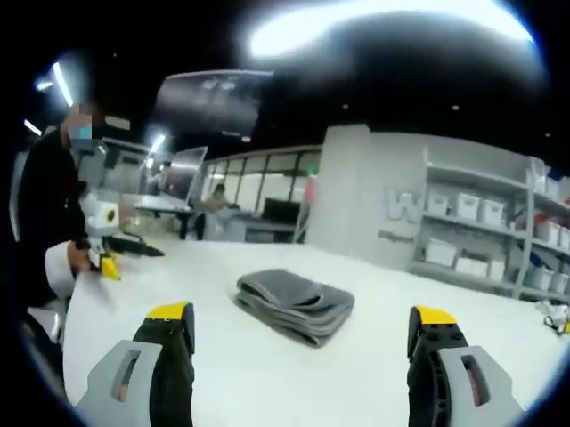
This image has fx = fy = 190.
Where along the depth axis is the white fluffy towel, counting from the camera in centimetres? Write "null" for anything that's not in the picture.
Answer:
null
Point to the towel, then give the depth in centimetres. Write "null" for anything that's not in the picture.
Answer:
[294, 302], 28.3 centimeters
